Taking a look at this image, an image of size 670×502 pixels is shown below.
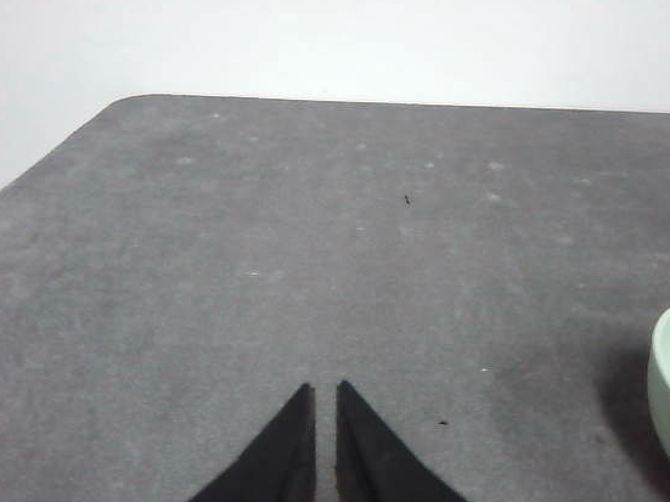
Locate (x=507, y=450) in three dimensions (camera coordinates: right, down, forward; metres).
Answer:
(0.080, 0.092, 0.255)

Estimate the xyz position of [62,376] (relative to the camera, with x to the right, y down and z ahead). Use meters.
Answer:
(-0.142, 0.065, 0.285)

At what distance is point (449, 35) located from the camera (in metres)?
0.67

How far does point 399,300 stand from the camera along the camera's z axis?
1.153ft

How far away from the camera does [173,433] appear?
256mm

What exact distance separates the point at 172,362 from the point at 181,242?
0.13 m

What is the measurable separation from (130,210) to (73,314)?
5.34 inches

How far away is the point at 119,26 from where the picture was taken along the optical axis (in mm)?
665

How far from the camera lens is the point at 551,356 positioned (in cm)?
31.2

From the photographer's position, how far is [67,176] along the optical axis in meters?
0.50

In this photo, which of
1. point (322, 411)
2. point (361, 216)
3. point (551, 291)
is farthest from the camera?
point (361, 216)

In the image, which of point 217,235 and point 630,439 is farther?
point 217,235

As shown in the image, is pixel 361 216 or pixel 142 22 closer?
pixel 361 216

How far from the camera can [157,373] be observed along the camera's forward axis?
0.29m

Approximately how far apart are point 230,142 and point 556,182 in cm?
32.4

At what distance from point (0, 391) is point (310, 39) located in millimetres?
533

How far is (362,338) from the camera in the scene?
0.32m

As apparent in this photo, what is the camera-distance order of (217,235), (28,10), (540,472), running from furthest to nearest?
(28,10)
(217,235)
(540,472)

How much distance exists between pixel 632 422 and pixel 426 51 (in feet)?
1.71

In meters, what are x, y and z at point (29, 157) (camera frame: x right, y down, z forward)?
(-0.413, -0.127, 0.749)

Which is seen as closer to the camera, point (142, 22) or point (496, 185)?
point (496, 185)

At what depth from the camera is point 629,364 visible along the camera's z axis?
310mm

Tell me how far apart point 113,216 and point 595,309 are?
35.5cm
